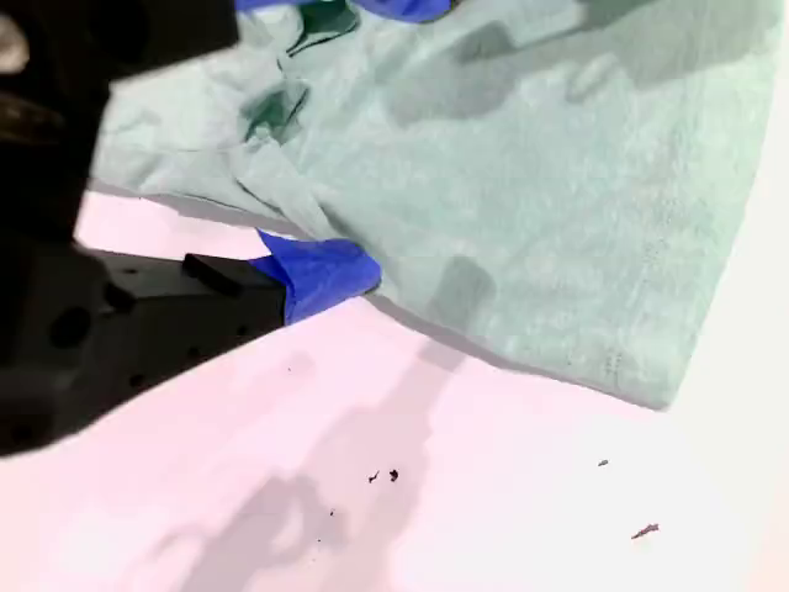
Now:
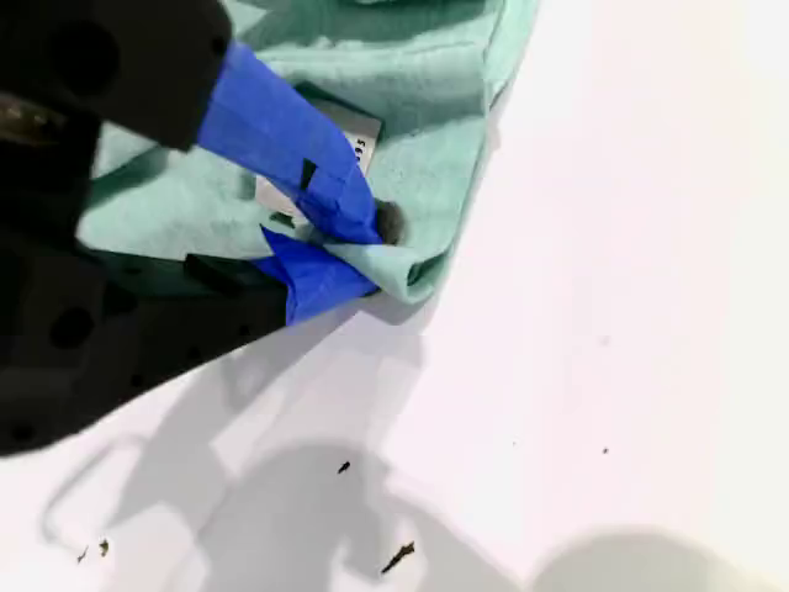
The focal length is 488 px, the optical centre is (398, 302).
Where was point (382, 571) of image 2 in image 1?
[632, 539]
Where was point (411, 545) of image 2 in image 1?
[656, 525]
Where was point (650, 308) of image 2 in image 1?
out of view
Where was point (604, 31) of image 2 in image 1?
out of view
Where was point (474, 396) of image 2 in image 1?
[721, 430]
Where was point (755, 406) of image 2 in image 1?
out of view
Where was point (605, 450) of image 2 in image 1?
out of view
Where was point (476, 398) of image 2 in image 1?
[723, 432]
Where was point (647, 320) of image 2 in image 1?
out of view
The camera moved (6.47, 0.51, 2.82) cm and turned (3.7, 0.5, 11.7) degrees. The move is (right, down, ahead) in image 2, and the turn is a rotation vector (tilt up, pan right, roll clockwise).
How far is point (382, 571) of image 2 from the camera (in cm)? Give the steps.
Same point in image 1: (632, 539)
Lens distortion: small
Corrected for the turn = (632, 539) rotated by (-3.7, -0.5, -11.7) degrees = (681, 524)
Shift in x = 681 - 382 = 299 px
Pixels from centre = 681 - 398 = 283 px
Depth = (focal length · move right - pixels from centre · move ahead) / shift = (488 · 6.47 - 283 · 2.82) / 299 = (3157.36 - 798.06) / 299 = 2359.3 / 299 = 7.9 cm
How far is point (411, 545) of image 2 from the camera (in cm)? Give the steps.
Same point in image 1: (656, 525)
Lens distortion: small
Corrected for the turn = (656, 525) rotated by (-3.7, -0.5, -11.7) degrees = (702, 504)
Shift in x = 702 - 411 = 291 px
Pixels from centre = 702 - 398 = 304 px
Depth = (focal length · move right - pixels from centre · move ahead) / shift = (488 · 6.47 - 304 · 2.82) / 291 = (3157.36 - 857.28) / 291 = 2300.08 / 291 = 7.9 cm
